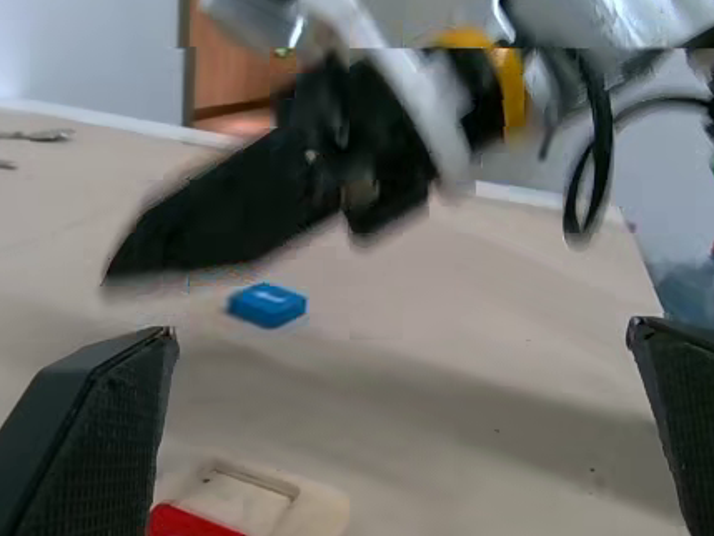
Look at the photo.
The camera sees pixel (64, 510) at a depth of 62 millimeters.
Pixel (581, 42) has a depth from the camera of 219 millimeters.
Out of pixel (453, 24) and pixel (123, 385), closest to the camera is pixel (123, 385).
